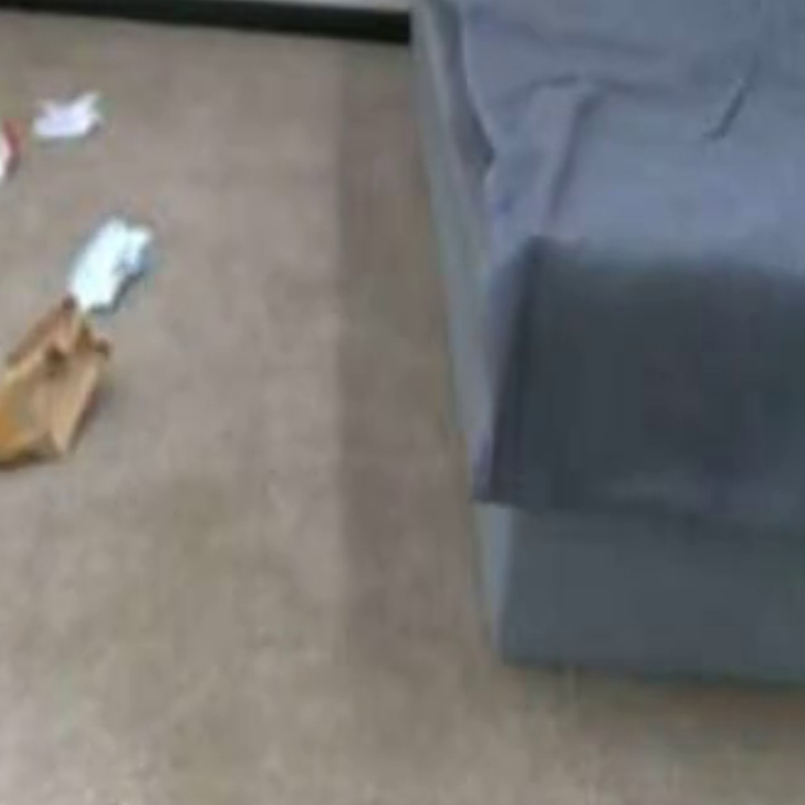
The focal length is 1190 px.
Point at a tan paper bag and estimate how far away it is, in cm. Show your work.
Position in the image: (35, 397)
Edges: (2, 369), (87, 411)
Size in the image = sqrt((87 - 2)^2 + (411 - 369)^2) = 95 px
Physical size: about 9.0 cm
Depth = focal length * physical size / size in the image = 1190 * 9.0 / 95 = 112.7 cm
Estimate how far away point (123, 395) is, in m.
1.22
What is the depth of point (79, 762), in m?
0.84
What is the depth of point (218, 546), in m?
1.05
